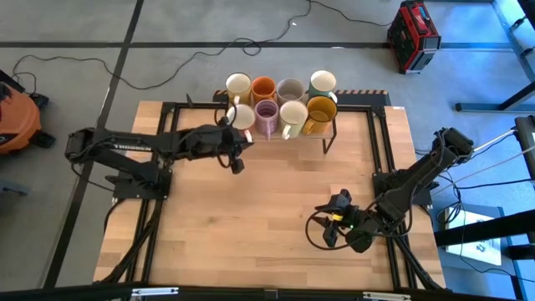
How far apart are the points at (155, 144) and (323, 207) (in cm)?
53.5
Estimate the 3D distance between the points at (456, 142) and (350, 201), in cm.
33.0
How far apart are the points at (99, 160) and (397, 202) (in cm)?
82.7
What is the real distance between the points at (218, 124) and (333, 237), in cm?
48.8
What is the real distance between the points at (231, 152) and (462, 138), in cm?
63.8
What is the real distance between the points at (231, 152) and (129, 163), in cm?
33.3
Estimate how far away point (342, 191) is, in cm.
83.3
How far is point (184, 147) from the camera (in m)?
0.75
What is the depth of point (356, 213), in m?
0.75
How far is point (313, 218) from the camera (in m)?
0.83
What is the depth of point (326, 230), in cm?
74.9
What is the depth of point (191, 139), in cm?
73.5
